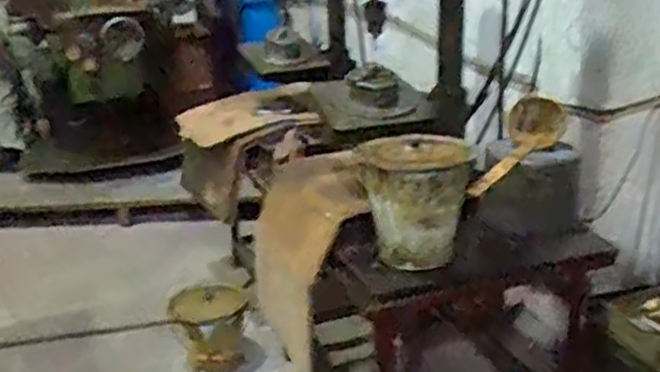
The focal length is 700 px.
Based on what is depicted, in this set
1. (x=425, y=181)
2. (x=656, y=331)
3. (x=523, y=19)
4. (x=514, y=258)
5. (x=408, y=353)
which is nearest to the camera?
(x=425, y=181)

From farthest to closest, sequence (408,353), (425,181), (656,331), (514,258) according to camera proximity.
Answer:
1. (408,353)
2. (514,258)
3. (656,331)
4. (425,181)

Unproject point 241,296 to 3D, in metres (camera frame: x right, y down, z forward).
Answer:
(-0.298, 0.369, 2.336)

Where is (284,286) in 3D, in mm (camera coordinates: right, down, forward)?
(-130, 290, 2017)

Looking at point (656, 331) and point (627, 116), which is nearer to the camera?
point (656, 331)

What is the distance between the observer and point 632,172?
2.153 meters

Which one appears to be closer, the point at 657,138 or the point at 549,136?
the point at 549,136

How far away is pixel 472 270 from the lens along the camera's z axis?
182.6cm

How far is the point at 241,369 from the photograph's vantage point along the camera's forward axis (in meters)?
2.287

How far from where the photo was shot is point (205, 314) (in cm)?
226.8

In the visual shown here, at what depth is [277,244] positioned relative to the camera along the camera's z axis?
1.773 m

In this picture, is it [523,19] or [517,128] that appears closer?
[517,128]

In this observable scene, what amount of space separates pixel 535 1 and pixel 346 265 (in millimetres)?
1252

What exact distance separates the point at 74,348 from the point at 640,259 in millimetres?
1878

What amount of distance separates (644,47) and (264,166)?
1.248 metres

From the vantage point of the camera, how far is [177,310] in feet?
7.676

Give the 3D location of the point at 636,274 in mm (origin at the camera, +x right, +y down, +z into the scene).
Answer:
(959, 276, 2187)

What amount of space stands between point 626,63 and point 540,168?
2.118ft

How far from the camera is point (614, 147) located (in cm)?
215.2

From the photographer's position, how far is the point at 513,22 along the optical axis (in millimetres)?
2711

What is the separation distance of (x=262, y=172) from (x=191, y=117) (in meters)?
0.415

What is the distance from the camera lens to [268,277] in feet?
6.735

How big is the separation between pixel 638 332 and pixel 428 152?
71.5 cm
